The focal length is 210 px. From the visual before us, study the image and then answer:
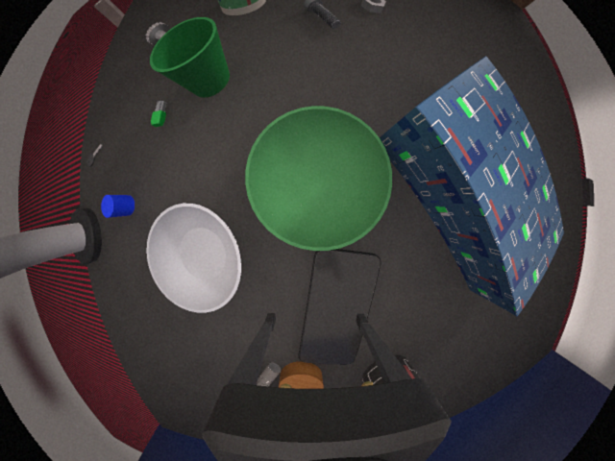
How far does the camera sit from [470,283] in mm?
225

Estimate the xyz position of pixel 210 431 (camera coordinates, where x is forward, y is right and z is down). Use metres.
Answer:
(0.040, -0.030, 0.062)

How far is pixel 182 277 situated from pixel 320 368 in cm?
21.1

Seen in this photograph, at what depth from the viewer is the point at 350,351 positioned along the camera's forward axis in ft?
0.766

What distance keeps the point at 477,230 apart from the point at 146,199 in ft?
1.190

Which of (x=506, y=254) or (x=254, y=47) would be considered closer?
(x=506, y=254)

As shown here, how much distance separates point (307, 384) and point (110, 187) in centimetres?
38.0

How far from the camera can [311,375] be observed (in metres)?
0.220

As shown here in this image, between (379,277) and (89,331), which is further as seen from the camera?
(89,331)

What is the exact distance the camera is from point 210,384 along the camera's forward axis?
0.813 ft

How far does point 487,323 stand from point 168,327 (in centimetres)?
50.3

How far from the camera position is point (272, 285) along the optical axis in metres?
0.230

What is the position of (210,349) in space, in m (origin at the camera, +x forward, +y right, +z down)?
(0.239, -0.131, 0.161)

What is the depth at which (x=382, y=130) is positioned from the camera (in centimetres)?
21.2

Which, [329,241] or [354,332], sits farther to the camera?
[354,332]

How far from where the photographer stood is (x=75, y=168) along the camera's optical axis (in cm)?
102.0

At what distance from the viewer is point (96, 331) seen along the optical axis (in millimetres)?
1200
